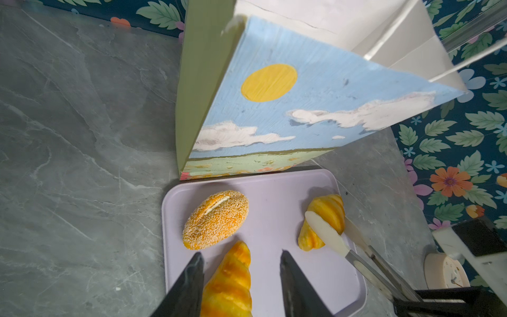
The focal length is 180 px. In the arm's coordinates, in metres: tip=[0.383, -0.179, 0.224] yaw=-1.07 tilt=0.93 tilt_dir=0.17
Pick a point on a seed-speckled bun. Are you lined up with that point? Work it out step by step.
Seed-speckled bun: pixel (219, 217)
Where the gripper would land if lowered vertically: (189, 248)
Offset right in the picture ≈ 0.033 m
Offset up in the picture ≈ 0.038 m
Picture right, in the arm's axes = (cos(yaw), sin(yaw)) = (cos(-1.07), sin(-1.07)) = (0.480, -0.877)
Picture up, in the arm's axes = (-sin(yaw), cos(yaw)) = (0.877, 0.480)
Move = offset right × picture right + offset up × picture up = 0.033 × (0.480, -0.877) + 0.038 × (0.877, 0.480) = (0.049, -0.011) m
New position = tip + move = (0.383, -0.179) + (0.049, -0.011) = (0.432, -0.190) m
Length of the move = √(0.049² + (-0.011)²) = 0.050 m
Lined up (within 0.02 m)? 0.050 ≥ 0.02, so no
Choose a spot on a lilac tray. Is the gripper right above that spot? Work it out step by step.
Lilac tray: pixel (280, 194)
Where the gripper would land if lowered vertically: (189, 248)
Offset right in the picture ≈ 0.174 m
Offset up in the picture ≈ 0.089 m
Picture right, in the arm's axes = (cos(yaw), sin(yaw)) = (cos(-1.07), sin(-1.07)) = (0.480, -0.877)
Picture up, in the arm's axes = (-sin(yaw), cos(yaw)) = (0.877, 0.480)
Move = offset right × picture right + offset up × picture up = 0.174 × (0.480, -0.877) + 0.089 × (0.877, 0.480) = (0.162, -0.110) m
New position = tip + move = (0.383, -0.179) + (0.162, -0.110) = (0.545, -0.289) m
Length of the move = √(0.162² + (-0.110)²) = 0.196 m
Lined up (within 0.02 m)? 0.196 ≥ 0.02, so no
